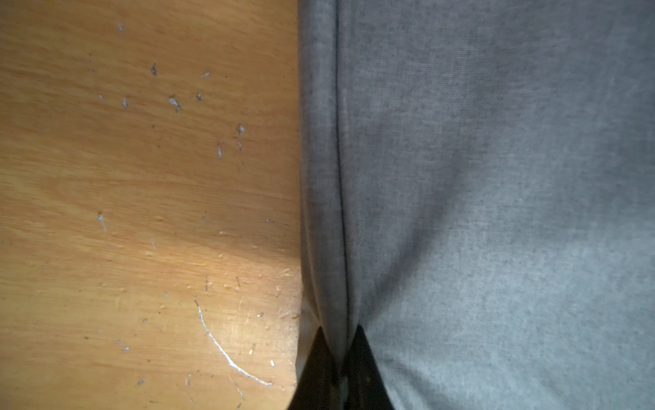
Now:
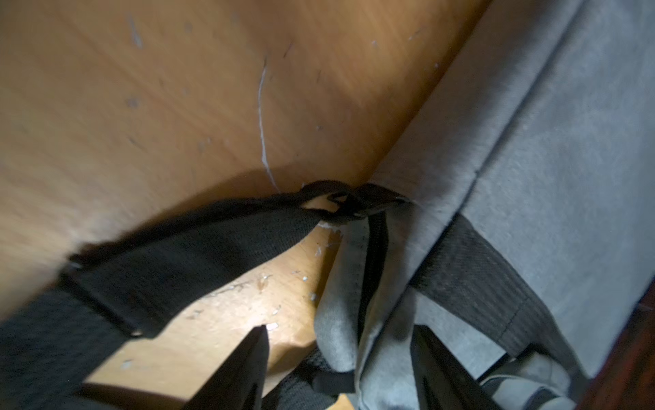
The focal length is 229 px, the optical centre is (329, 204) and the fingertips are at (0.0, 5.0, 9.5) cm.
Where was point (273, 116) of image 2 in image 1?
[222, 331]
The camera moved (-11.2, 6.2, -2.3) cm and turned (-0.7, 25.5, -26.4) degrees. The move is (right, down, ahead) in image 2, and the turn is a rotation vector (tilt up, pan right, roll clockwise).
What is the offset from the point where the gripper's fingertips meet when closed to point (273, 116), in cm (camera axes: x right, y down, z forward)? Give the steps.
In image 1: (222, 331)
Lens distortion: small
Corrected for the turn = (222, 331) rotated by (0.7, -25.5, 26.4) degrees = (-27, 269)
Shift in x = -27 − 273 = -300 px
Pixels from centre = -27 − 329 = -356 px
Depth = (focal length × move right − pixels from centre × move ahead) / shift = (229 × (-11.2) − (-356) × (-2.3)) / (-300) = (-2564.8 − 818.8) / (-300) = -3383.6 / (-300) = 11.3 cm
Right of the camera ≈ -2.8 cm
Down from the camera ≈ -4.1 cm
Offset = (right, down, depth) − fingertips = (-2.8, -4.1, 11.3) − (0.0, 5.0, 9.5) = (-2.8, -9.1, 1.8) cm
Between the fingers? no
